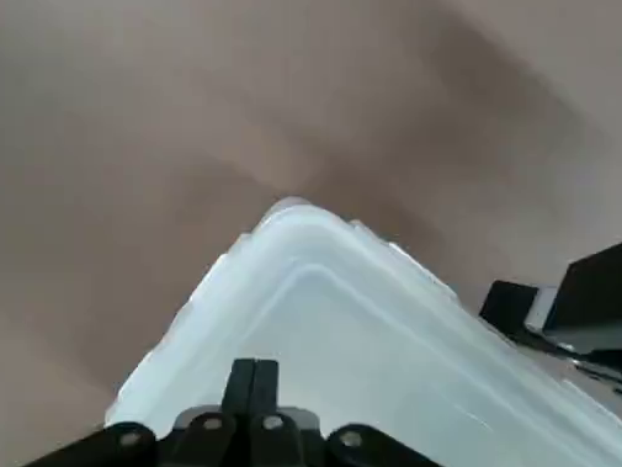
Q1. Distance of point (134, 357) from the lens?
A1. ~11.6 in

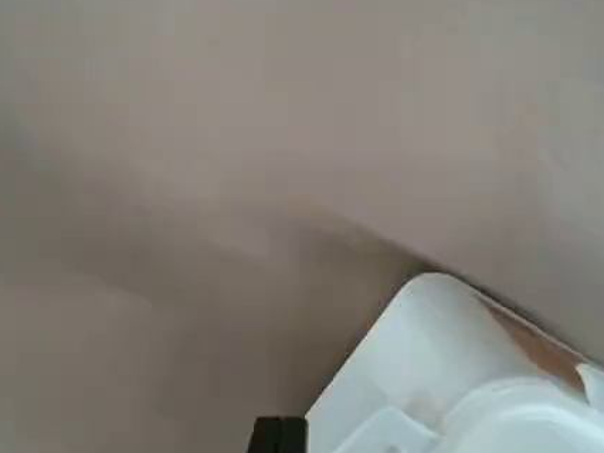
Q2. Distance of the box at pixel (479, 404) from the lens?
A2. ~5.9 in

